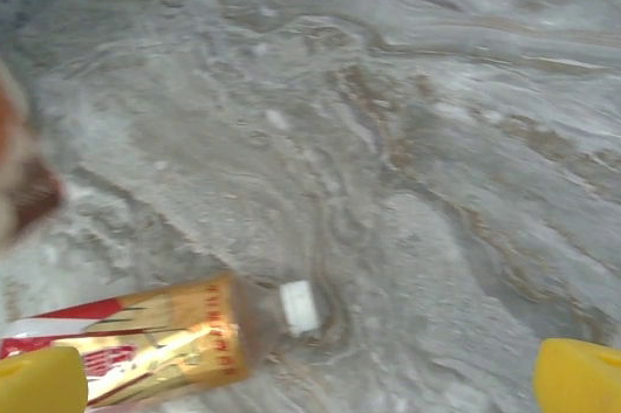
Interpolating halfway from the white cap seen at <300, 307> toward the red-and-gold bottle seen at <152, 350>, is the new point to the right or left of where you started?
left
Going to the red-and-gold bottle seen at <152, 350> and then back again, does the gripper move rightward first, in the camera's view?
no
